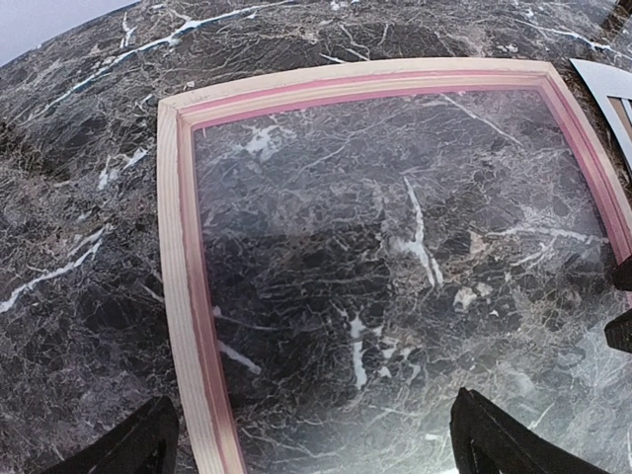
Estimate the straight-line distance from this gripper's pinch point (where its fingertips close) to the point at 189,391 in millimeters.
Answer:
86

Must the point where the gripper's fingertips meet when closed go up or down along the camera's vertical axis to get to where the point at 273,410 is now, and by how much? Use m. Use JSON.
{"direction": "down", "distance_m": 0.037}

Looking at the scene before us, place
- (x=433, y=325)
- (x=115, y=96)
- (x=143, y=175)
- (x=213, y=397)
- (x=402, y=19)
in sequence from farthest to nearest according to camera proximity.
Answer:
1. (x=402, y=19)
2. (x=115, y=96)
3. (x=143, y=175)
4. (x=433, y=325)
5. (x=213, y=397)

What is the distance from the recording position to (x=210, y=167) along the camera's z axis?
20.9cm

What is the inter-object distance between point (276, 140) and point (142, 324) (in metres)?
0.142

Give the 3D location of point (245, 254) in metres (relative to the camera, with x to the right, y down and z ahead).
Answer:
(-0.035, 0.009, 0.191)

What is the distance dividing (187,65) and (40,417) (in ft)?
0.939

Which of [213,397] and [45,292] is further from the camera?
[45,292]

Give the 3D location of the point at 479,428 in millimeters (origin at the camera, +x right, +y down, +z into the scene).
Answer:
(46, 51, 73)

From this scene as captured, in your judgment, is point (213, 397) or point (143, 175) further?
point (143, 175)

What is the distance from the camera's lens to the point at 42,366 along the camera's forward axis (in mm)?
168

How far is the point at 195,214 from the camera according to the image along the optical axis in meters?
0.189

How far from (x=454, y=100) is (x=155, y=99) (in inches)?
9.06

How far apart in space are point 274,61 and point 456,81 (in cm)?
14.2

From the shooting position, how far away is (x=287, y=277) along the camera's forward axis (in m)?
0.187

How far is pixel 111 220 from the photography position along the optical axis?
19.9cm

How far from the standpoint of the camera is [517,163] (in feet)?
0.691

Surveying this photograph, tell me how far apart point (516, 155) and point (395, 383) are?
0.597ft

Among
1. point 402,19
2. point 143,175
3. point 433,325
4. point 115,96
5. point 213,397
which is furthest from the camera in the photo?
point 402,19

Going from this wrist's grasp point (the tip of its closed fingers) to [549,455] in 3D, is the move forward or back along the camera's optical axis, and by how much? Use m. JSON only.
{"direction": "back", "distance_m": 0.043}

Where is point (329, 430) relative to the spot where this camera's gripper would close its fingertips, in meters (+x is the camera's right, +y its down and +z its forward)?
(0.009, 0.048, 0.068)

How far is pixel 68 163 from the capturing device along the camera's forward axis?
0.214 metres

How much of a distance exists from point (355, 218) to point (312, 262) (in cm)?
3.6

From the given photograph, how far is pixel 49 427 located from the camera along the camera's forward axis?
15.5 cm

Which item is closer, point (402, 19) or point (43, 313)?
point (43, 313)

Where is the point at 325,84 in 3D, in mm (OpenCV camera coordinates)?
(12, -102, 210)

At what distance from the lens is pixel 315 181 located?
0.205 metres
